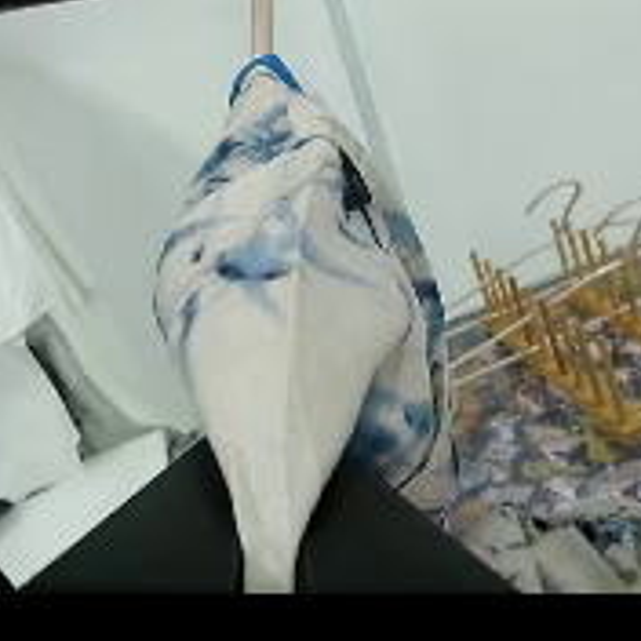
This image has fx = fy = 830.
How far off is pixel (9, 555) from pixel (548, 198), in feet? Answer: approx. 2.9 ft
depth from camera for pixel (100, 329)
Give it in feet. Answer: approx. 4.1 ft
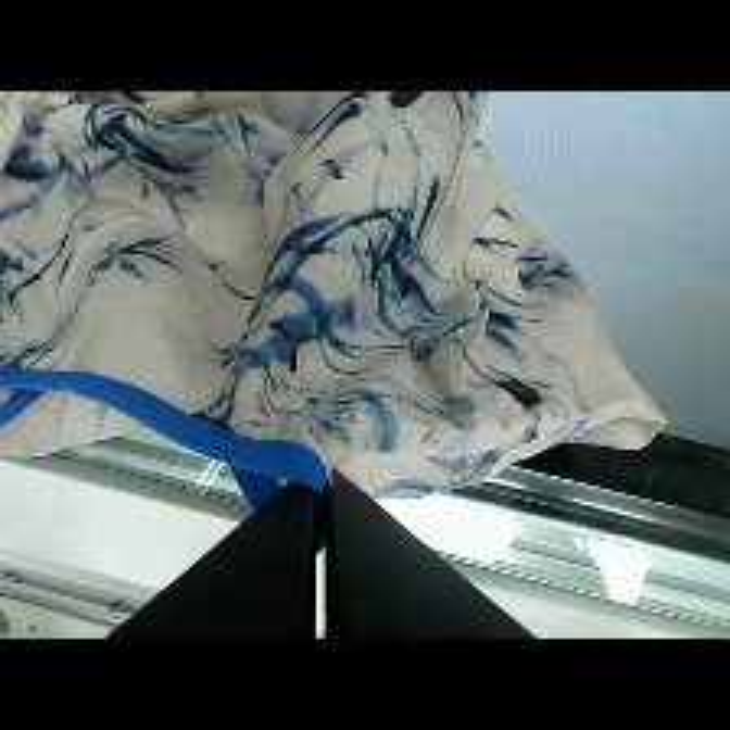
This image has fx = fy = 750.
How far off is pixel (702, 366) from pixel (89, 611), in feet? Answer: approx. 1.3 ft
depth from camera for pixel (89, 611)
Give it in feet. Answer: approx. 1.6 ft
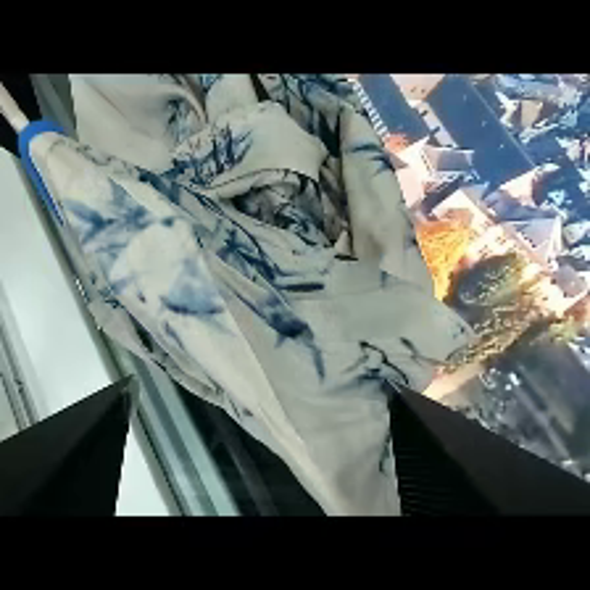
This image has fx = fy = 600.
How far off is pixel (546, 325) from pixel (470, 130), in feet? Answer: approx. 0.5 ft
depth from camera for pixel (575, 425)
Give it in feet. Answer: approx. 1.2 ft
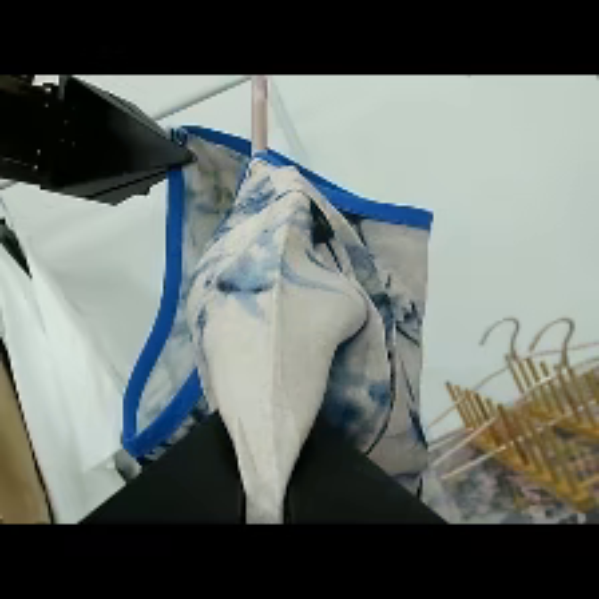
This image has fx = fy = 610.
How far off is pixel (73, 423) from pixel (490, 151), in feet? Answer: approx. 3.0 ft
depth from camera for pixel (490, 151)
Give it in feet. Answer: approx. 3.9 ft
